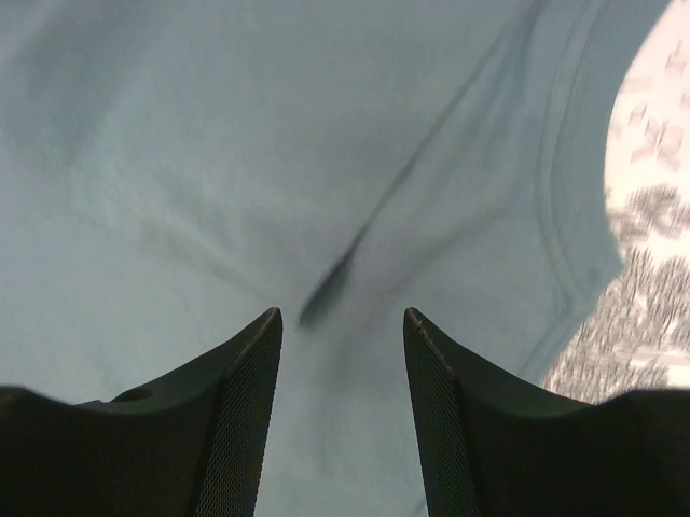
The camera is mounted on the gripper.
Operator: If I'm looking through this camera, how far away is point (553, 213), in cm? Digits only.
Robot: 18.8
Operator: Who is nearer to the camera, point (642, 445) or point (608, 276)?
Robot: point (642, 445)
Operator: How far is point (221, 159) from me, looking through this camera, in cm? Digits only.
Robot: 21.1
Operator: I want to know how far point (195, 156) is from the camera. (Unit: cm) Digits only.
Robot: 21.3
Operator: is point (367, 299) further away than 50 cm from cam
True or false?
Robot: false
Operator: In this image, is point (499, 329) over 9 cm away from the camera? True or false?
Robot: true
